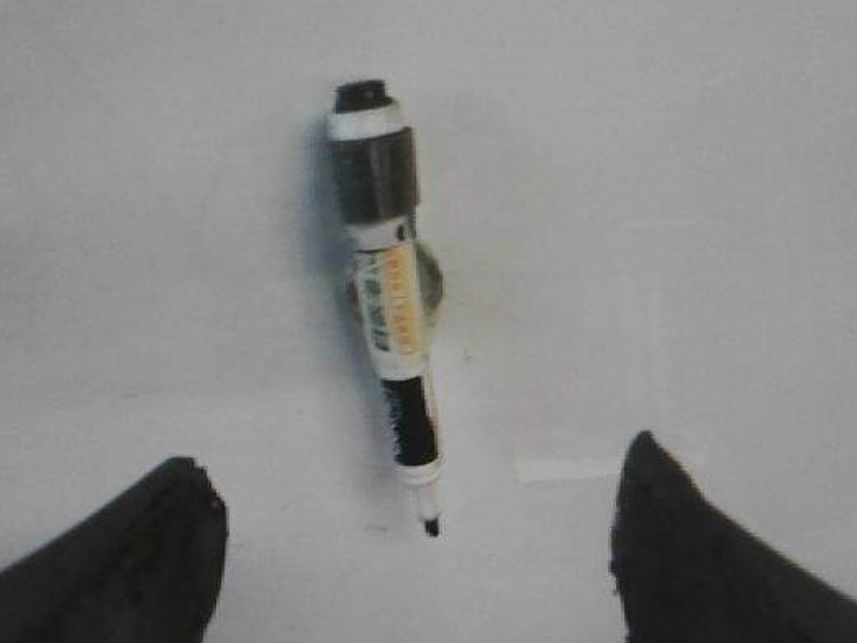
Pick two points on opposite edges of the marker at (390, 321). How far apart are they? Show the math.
Physical size ≈ 12.2 cm
Edge pixels: (364, 80), (409, 485)
Size in pixels = √((409 - 364)² + (485 - 80)²) = 407 px
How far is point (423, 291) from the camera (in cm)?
24.0
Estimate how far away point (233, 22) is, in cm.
21.4
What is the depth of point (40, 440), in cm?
25.7
